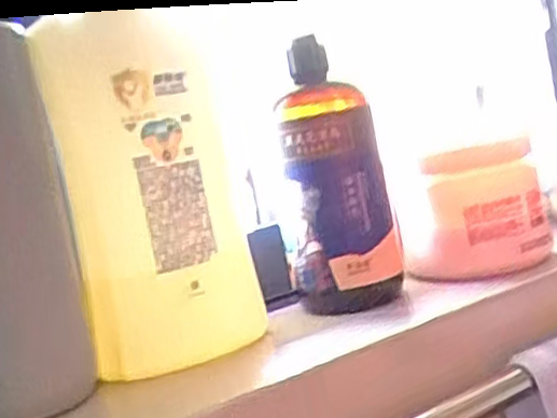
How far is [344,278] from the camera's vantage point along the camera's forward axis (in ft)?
1.53

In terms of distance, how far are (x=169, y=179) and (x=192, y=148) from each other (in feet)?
0.12

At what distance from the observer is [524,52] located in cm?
76.3

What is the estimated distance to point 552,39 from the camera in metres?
0.80

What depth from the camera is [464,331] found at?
44.3 centimetres

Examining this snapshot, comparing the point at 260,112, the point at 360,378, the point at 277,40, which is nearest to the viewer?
the point at 360,378

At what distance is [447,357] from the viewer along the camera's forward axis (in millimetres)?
431

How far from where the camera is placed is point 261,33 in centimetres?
40.6

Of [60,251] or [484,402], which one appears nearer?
[484,402]

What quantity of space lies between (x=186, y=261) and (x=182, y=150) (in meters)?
0.06

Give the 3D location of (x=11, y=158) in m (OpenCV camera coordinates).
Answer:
(-0.152, -0.029, 0.444)

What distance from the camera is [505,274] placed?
0.49m

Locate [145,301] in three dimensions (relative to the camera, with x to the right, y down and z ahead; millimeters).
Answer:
(-69, 48, 402)

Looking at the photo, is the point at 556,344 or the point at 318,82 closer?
the point at 556,344

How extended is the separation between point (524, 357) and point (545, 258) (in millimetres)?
100

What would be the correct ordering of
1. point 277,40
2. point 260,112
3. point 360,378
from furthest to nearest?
point 260,112, point 277,40, point 360,378

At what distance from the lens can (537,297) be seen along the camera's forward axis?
1.578 ft

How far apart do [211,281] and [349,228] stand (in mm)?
96

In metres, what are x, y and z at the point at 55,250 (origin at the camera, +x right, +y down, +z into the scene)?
(-0.149, 0.028, 0.519)

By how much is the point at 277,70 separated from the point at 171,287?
152mm

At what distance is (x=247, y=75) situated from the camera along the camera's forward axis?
429 mm

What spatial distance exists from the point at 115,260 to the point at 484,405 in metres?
0.34

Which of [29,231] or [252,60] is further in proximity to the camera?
[29,231]
